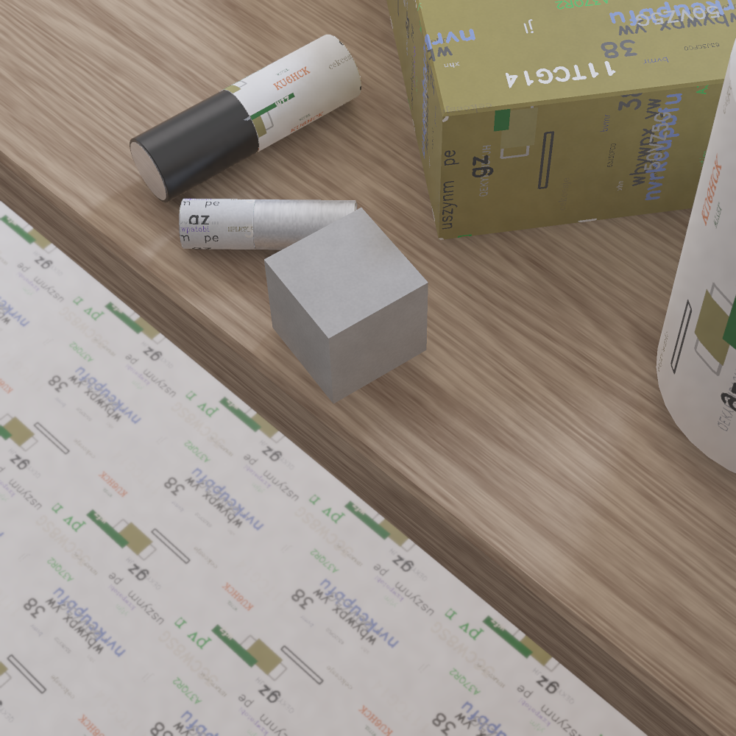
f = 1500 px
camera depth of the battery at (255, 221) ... 42 centimeters
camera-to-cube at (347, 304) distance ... 38 centimeters
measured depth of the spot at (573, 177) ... 42 centimeters
